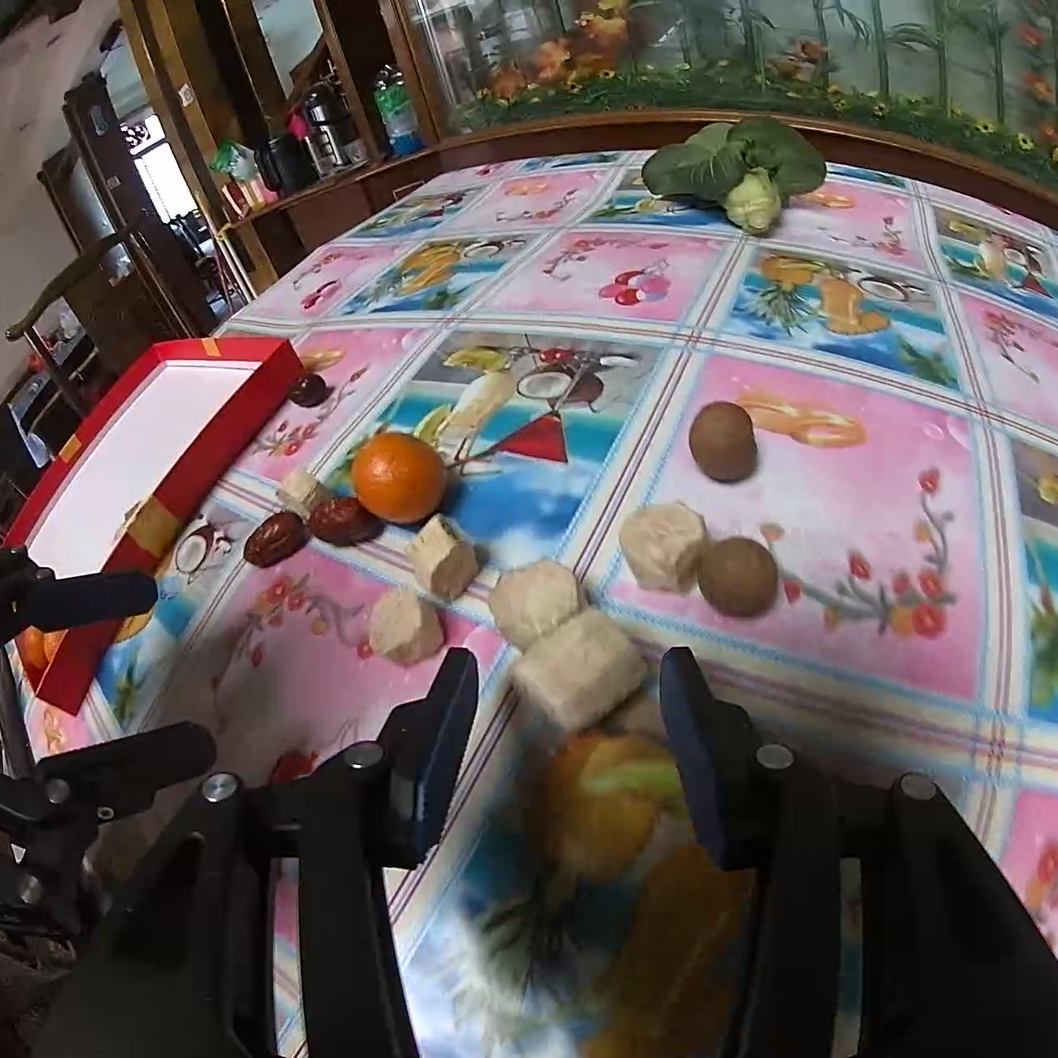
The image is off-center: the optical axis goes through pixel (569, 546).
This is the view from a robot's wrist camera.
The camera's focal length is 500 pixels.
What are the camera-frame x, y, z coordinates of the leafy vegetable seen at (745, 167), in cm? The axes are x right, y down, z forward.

(12.6, -26.0, 26.5)

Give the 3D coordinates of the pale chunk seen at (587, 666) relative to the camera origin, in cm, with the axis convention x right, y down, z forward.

(0.5, 3.1, 11.7)

